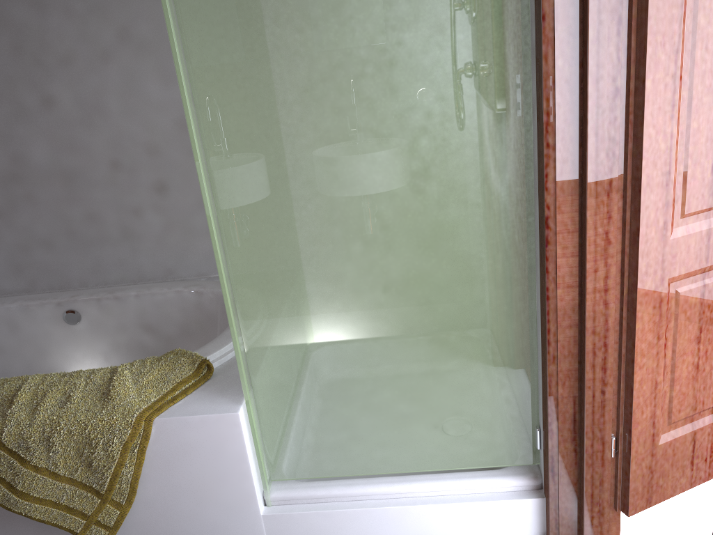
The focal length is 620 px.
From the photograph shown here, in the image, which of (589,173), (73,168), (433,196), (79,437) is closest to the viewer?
(589,173)

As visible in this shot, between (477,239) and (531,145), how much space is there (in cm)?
24

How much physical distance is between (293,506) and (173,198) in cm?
133

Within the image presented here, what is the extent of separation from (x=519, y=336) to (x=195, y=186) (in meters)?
1.48

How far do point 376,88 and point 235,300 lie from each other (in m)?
0.61

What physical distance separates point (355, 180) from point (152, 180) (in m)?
1.33

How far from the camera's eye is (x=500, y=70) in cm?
130

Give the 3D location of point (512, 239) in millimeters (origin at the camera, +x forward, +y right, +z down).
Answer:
(1429, 362, -64)

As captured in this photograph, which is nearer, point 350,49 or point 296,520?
point 350,49

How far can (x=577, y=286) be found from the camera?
135 cm

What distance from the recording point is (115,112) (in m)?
2.36

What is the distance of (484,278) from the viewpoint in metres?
1.47

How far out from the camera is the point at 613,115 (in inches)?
47.1

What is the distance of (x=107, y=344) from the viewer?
2.48 meters

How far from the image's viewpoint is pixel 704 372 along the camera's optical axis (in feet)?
4.80

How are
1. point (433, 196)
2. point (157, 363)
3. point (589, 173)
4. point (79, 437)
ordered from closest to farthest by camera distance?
1. point (589, 173)
2. point (433, 196)
3. point (79, 437)
4. point (157, 363)

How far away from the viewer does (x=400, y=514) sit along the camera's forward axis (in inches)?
64.9

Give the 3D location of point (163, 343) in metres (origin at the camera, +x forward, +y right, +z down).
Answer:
(2.46, -0.77, 0.30)

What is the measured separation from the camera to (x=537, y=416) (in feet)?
5.21

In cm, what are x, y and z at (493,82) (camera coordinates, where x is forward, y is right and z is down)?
(131, 29, -39)

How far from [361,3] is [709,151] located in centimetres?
78

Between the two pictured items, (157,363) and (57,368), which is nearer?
(157,363)
